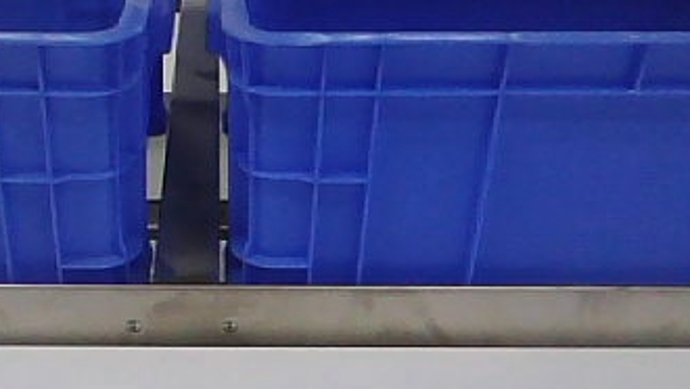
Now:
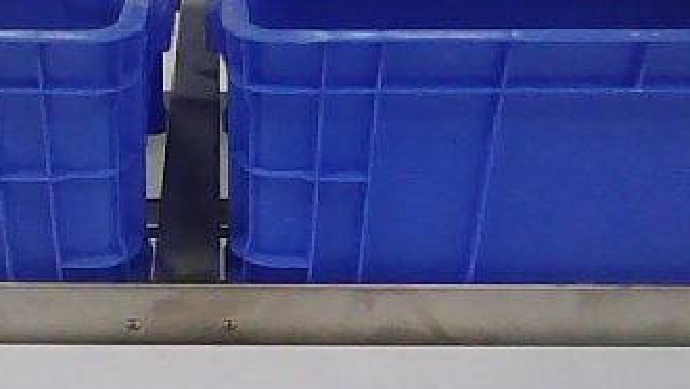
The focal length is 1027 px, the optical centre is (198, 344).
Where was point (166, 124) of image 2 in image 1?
[166, 125]
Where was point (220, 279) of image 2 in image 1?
[220, 280]
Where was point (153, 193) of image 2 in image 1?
[153, 194]
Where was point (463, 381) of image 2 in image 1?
[462, 382]
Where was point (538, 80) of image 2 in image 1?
[537, 82]
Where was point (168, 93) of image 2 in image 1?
[168, 94]
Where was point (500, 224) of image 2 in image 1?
[500, 226]
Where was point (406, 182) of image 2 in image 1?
[406, 184]
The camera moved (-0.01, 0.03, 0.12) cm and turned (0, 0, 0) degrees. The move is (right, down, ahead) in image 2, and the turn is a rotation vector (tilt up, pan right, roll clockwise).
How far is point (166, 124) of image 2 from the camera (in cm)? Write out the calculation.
Same point in image 1: (166, 125)
Lens distortion: small
Without the rotation = (166, 125) rotated by (0, 0, 0) degrees = (166, 125)
Shift in y = 125 - 124 = 1 px, too small to triangulate
Depth by eye ≈ 80.1 cm
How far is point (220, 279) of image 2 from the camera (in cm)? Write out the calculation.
Same point in image 1: (220, 280)
Lens distortion: small
Without the rotation = (220, 280) rotated by (0, 0, 0) degrees = (220, 280)
Shift in y = 280 - 279 = 1 px, too small to triangulate
Depth by eye ≈ 60.9 cm
